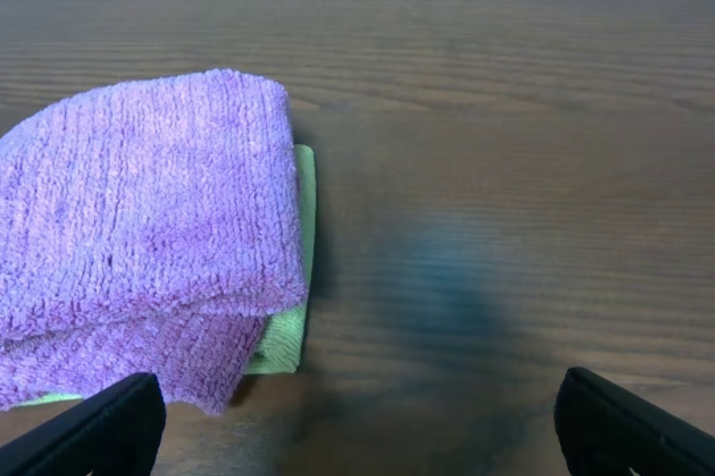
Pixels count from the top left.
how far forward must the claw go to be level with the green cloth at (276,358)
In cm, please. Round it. around 7 cm
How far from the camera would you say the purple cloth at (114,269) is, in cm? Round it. around 15 cm
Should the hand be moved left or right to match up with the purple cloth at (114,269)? left
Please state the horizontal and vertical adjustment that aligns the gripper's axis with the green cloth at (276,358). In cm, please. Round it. 3 cm to the left, 6 cm down
